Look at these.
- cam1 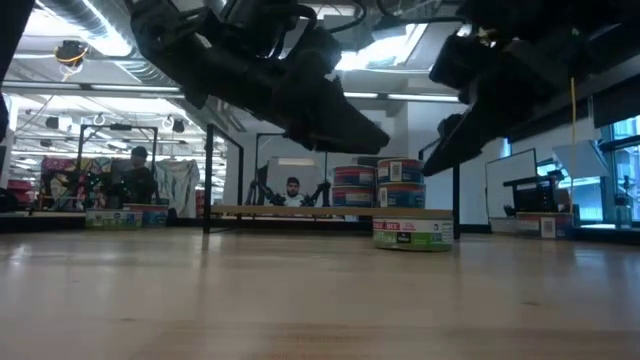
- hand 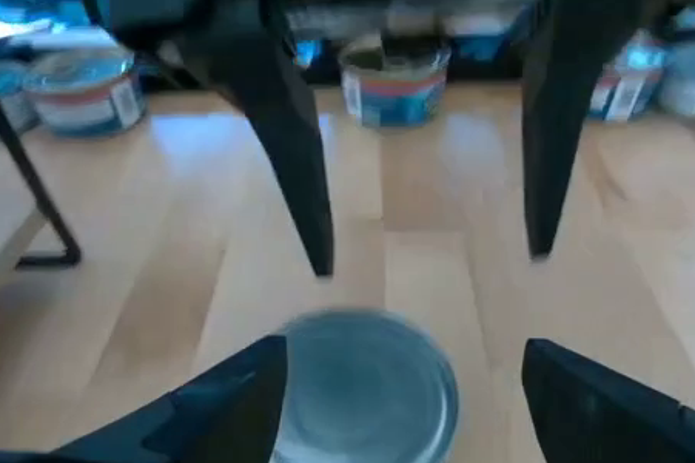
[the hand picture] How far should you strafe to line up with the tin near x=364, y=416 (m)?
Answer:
Left by 0.009m.
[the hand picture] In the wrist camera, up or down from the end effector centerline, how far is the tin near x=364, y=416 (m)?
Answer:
Down by 0.049m.
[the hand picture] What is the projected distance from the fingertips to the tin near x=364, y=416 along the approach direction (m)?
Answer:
Around 0.047m.
